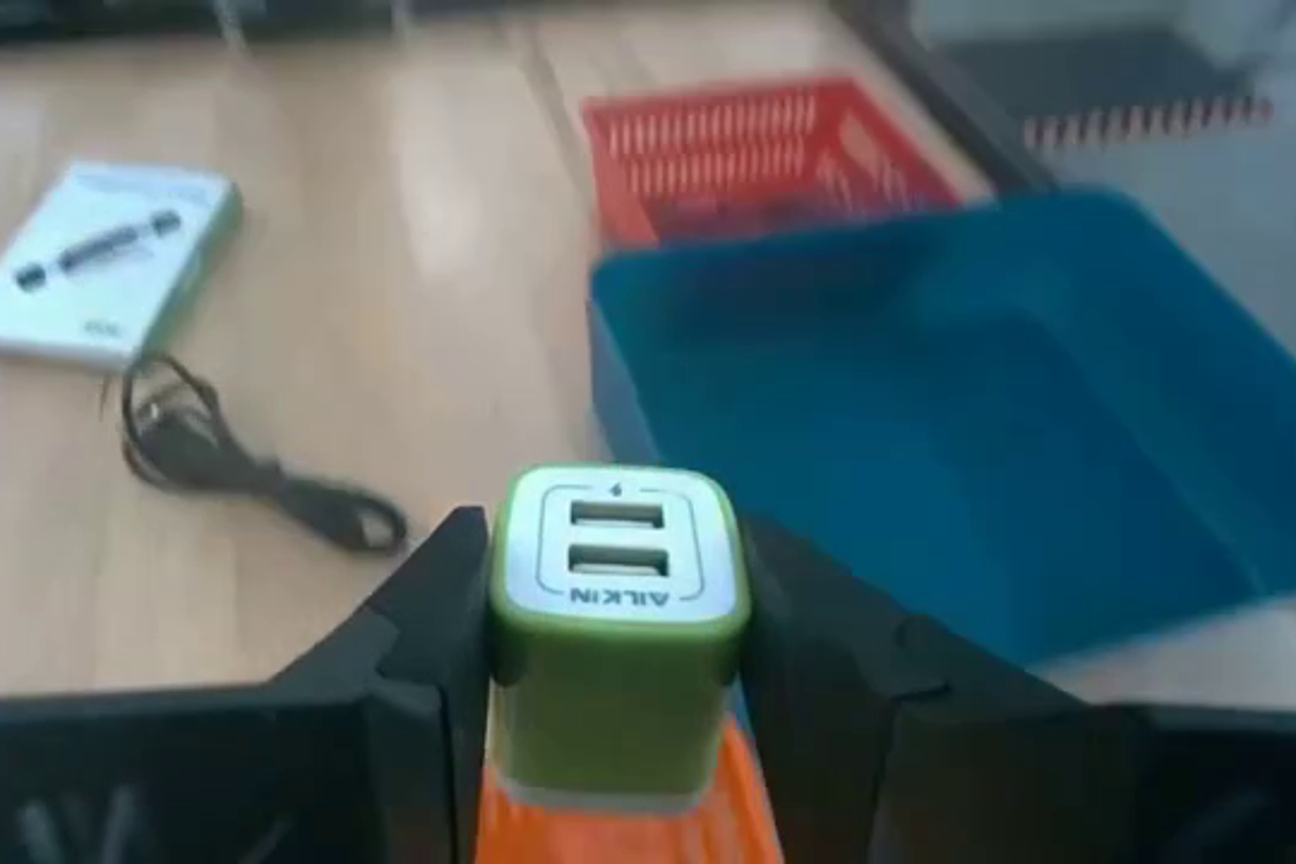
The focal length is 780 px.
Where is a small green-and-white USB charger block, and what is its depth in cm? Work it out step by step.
Location: (618, 550)
Edge pixels: (619, 466), (619, 810)
Size in the image = 810 - 466 = 344 px
Actual size: about 4.6 cm
Distance from the camera = focal length * actual size / size in the image = 780 * 4.6 / 344 = 10.4 cm
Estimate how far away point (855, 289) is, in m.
0.354
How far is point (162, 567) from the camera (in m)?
0.290
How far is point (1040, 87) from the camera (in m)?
2.104
